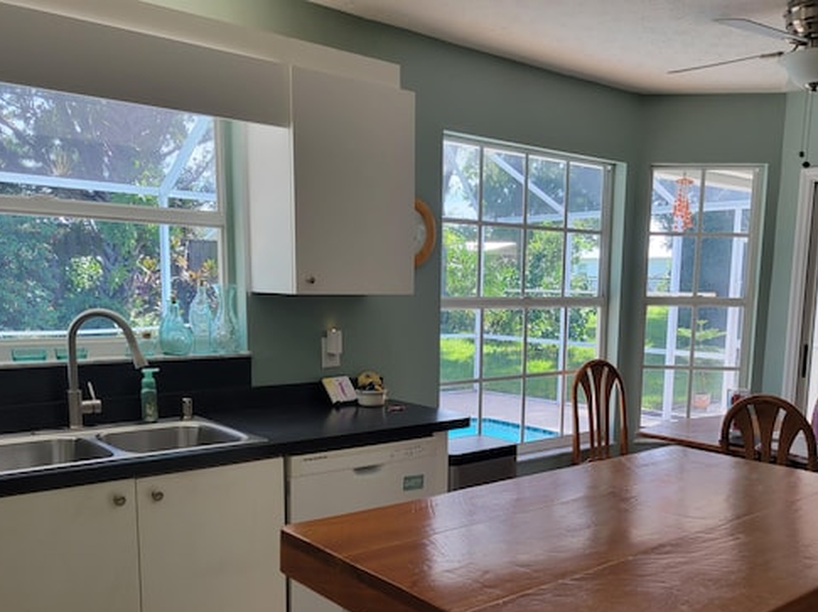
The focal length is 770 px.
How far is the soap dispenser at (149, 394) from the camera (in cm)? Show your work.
Edges: (148, 366), (149, 422)
True span: about 19.2 cm
Span in pixels = sqrt((149 - 148)^2 + (422 - 366)^2) = 56 px
Distance = focal length * true span / span in pixels = 770 * 19.2 / 56 = 264.0 cm
